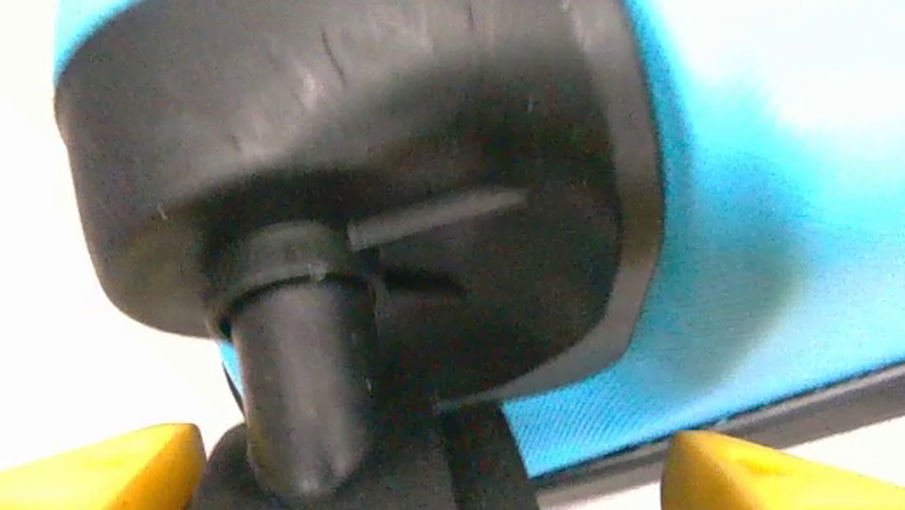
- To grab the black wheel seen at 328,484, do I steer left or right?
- left
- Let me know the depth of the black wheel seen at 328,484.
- 0.069 metres
